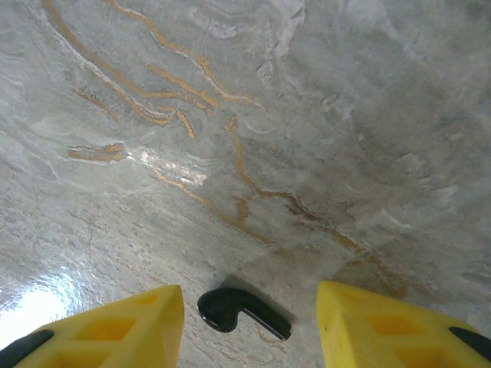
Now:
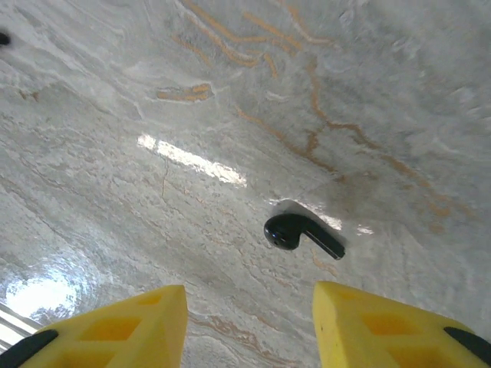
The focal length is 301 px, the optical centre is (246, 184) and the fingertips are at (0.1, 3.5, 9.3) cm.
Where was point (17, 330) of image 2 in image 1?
out of view
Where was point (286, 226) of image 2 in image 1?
[223, 302]
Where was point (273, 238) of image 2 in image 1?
[207, 317]
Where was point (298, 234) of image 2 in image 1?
[236, 312]
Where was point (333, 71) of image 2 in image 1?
[257, 132]
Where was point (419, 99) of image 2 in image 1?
[359, 166]
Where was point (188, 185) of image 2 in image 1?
[116, 250]
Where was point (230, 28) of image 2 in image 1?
[136, 82]
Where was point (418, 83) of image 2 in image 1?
[356, 148]
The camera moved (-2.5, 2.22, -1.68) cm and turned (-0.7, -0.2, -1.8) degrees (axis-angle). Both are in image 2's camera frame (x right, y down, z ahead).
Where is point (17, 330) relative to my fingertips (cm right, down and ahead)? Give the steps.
In image 1: out of view, so can't triangulate
Depth ~ 22.8 cm
Right of the camera ~ -17.6 cm
Down from the camera ~ 11.2 cm
Offset = (right, down, depth) - fingertips = (-17.6, 11.2, 22.8) - (0.1, 3.5, 9.3) = (-17.7, 7.7, 13.5) cm
If I closed now, would that point be between the fingertips? no
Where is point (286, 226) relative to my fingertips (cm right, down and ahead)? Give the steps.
In image 1: (223, 302)
Lens distortion: small
Without the rotation = (223, 302) rotated by (0.7, 0.2, 1.8) degrees = (221, 297)
Shift in y = 297 - 226 = 71 px
Pixels from centre = 297 - 184 = 113 px
Depth = (focal length * move down - pixels from centre * move ahead) / shift = (301 * 2.22 - 113 * (-1.68)) / 71 = (668.22 - (-189.84)) / 71 = 858.06 / 71 = 12.1 cm
Right of the camera = (x - centre x) * depth / focal length = (286 - 246) * 12.1 / 301 = 1.6 cm
Down from the camera = (y - centre y) * depth / focal length = (226 - 184) * 12.1 / 301 = 1.7 cm
Offset = (right, down, depth) - fingertips = (1.6, 1.7, 12.1) - (0.1, 3.5, 9.3) = (1.5, -1.8, 2.8) cm
If I closed now, would that point be between the fingertips? no
